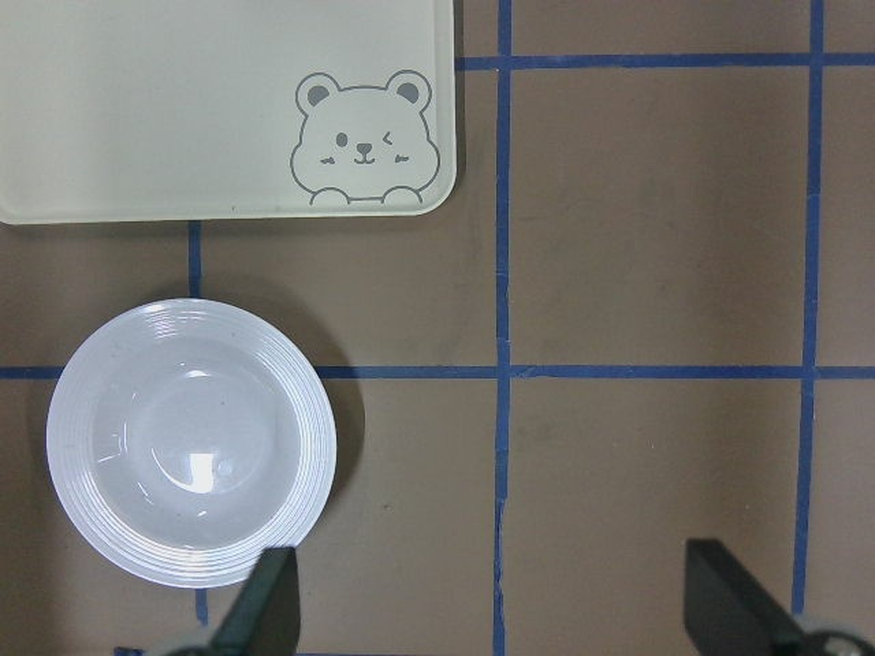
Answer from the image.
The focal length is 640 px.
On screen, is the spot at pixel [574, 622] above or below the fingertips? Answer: below
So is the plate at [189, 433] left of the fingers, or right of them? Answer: left
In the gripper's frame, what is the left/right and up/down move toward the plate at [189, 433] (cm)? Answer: left: 21.3 centimeters / down: 6.5 centimeters
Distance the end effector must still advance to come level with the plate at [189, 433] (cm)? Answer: about 34.2 centimeters
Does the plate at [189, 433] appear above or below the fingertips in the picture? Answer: above
